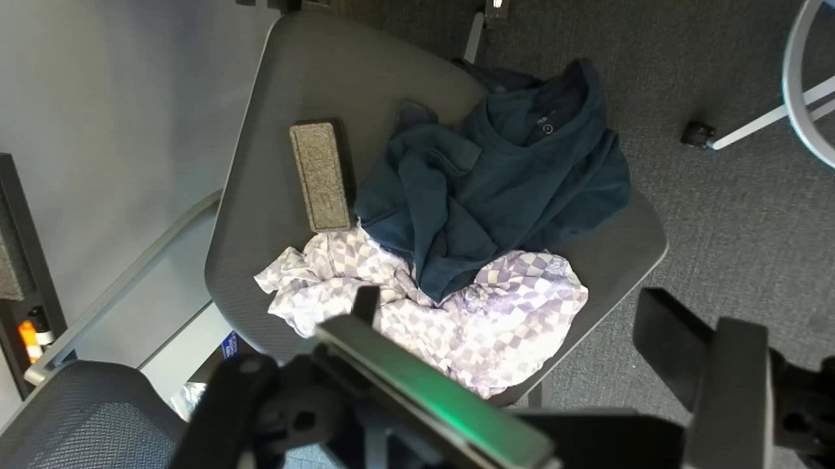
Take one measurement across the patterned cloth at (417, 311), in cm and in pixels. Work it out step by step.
Physical size ≈ 37.1 cm
Edges: (265, 291), (566, 332)
Size in pixels = √((566 - 265)² + (332 - 291)²) = 304 px
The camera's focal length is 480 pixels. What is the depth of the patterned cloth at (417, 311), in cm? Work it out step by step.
Distance = focal length · physical size / size in pixels = 480 · 37.1 / 304 = 58.6 cm
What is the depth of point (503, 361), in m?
0.560
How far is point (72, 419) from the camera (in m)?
0.455
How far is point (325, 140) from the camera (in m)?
0.503
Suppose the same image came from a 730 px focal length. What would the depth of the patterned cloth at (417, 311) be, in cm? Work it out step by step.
Distance = focal length · physical size / size in pixels = 730 · 37.1 / 304 = 89.1 cm
